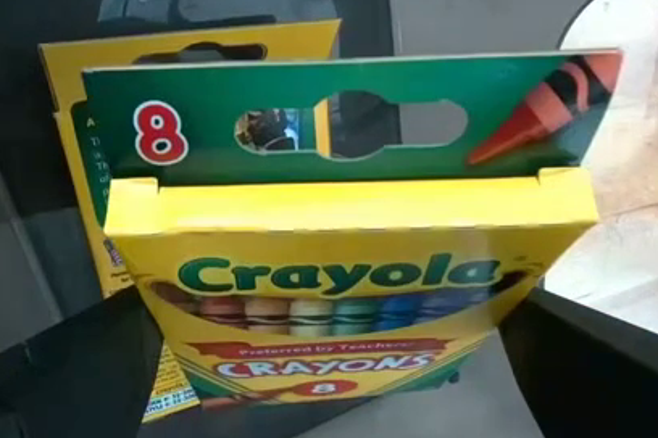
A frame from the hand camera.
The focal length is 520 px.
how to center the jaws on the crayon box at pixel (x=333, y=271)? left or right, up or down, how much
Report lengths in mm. 3 millimetres left and 19 millimetres up.
